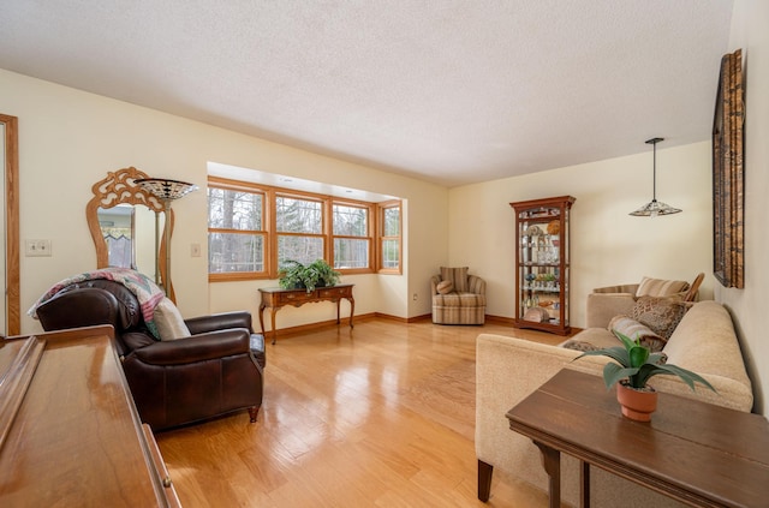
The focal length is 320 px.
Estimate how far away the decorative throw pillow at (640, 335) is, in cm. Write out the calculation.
Edges: (610, 319), (665, 345)
Real span ≈ 36.4 cm
Span in pixels = √((665 − 610)² + (345 − 319)²) = 61 px
Distance = focal length × real span ÷ span in pixels = 320 × 36.4 ÷ 61 = 191.0 cm
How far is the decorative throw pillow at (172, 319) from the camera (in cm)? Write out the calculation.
Edges: (163, 297), (183, 338)
Real span ≈ 28.9 cm
Span in pixels = √((183 − 163)² + (338 − 297)²) = 46 px
Distance = focal length × real span ÷ span in pixels = 320 × 28.9 ÷ 46 = 201.0 cm
